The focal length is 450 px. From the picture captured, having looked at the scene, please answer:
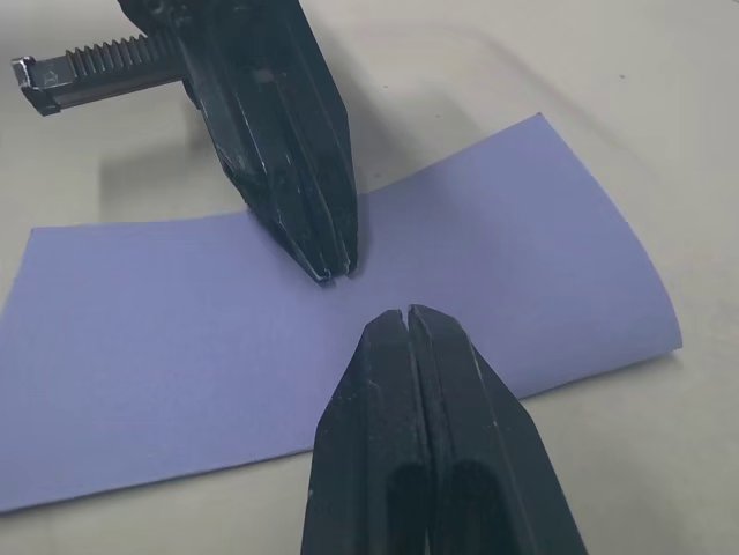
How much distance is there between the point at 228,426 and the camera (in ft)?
0.29

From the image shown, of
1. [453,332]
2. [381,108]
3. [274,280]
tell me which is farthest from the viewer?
[381,108]

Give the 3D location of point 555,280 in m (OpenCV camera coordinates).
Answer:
(0.043, 0.001, 0.104)

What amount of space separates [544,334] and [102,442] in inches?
3.66

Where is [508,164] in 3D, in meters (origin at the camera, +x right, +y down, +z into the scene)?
(0.039, -0.031, 0.127)

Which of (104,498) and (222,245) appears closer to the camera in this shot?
(104,498)

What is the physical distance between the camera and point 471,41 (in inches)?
7.17

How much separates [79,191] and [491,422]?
0.13 metres

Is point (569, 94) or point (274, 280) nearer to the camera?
point (274, 280)

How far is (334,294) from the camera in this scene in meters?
0.11

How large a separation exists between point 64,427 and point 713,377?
13.4 cm

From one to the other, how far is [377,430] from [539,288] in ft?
0.20

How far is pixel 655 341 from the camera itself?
0.10 meters

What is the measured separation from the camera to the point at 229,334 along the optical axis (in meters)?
0.10

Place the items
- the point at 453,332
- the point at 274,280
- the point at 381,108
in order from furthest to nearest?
the point at 381,108
the point at 274,280
the point at 453,332

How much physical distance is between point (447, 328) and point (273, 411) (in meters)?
0.04

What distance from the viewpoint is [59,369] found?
9.4 cm

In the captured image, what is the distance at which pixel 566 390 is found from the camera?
0.09 metres

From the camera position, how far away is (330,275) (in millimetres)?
106

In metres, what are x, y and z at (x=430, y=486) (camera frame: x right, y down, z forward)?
(0.008, 0.028, 0.059)

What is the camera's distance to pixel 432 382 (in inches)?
2.68

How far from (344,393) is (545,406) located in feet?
0.15

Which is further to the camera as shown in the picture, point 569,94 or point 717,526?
point 569,94
